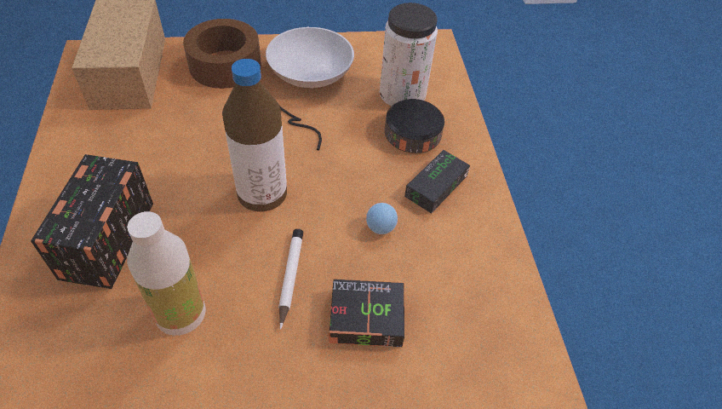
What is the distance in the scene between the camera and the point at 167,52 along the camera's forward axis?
95.3 centimetres

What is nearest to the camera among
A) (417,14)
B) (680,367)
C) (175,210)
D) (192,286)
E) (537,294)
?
(192,286)

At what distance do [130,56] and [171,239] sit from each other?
385 millimetres

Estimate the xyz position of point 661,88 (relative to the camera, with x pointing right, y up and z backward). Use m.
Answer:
(1.260, 0.488, -2.434)

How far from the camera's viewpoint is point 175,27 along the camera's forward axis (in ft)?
8.31

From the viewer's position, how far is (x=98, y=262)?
63.4 cm

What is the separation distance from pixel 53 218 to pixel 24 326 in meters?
0.12

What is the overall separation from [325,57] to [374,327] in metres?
0.50

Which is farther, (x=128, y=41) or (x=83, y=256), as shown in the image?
(x=128, y=41)

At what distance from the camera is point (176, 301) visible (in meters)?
0.59

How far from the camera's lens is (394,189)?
0.79 metres

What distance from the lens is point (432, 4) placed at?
2.74 meters

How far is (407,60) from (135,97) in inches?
15.70

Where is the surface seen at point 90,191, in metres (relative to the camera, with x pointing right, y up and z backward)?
(-0.308, 0.015, -0.661)

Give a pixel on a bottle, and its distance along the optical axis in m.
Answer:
(164, 275), 0.554 m

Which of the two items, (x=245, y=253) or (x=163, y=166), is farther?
(x=163, y=166)

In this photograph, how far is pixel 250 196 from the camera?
2.408ft

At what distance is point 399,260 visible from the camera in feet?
2.36
